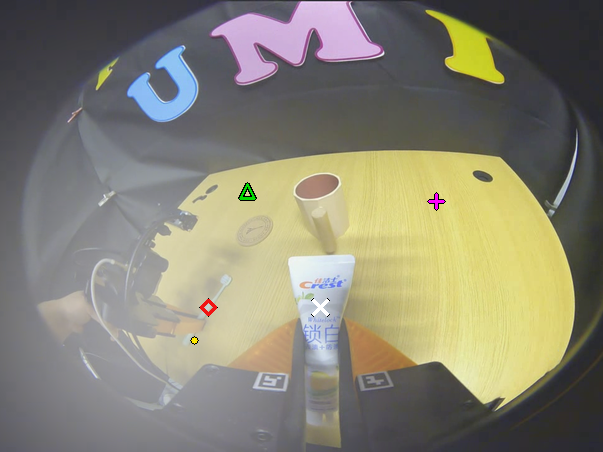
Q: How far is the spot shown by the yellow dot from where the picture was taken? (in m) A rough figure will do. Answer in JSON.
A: {"estimate_m": 0.26}
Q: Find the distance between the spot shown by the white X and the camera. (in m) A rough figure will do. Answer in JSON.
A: {"estimate_m": 0.12}
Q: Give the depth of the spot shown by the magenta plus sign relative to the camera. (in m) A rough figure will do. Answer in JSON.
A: {"estimate_m": 0.32}
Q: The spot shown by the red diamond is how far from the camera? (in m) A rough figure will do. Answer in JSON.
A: {"estimate_m": 0.30}
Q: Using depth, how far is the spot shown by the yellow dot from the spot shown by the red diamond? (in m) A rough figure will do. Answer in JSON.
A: {"estimate_m": 0.08}
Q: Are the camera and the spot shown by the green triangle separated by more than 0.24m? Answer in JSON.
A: {"estimate": true}
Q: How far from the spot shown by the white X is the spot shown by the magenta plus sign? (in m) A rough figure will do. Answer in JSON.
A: {"estimate_m": 0.33}
